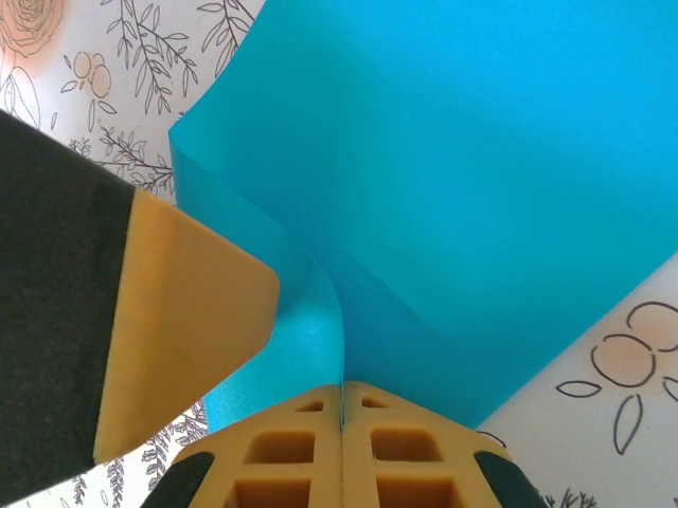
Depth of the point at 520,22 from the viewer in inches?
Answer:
It's 3.0 inches away.
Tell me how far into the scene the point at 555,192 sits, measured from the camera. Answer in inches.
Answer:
The point at 555,192 sits about 2.9 inches away.
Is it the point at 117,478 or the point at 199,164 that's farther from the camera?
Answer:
That's the point at 117,478.
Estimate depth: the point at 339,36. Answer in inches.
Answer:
It's 3.6 inches away.
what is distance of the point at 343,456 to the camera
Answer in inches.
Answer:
It's roughly 2.5 inches from the lens.
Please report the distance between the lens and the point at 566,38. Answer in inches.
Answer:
It's about 2.9 inches away.
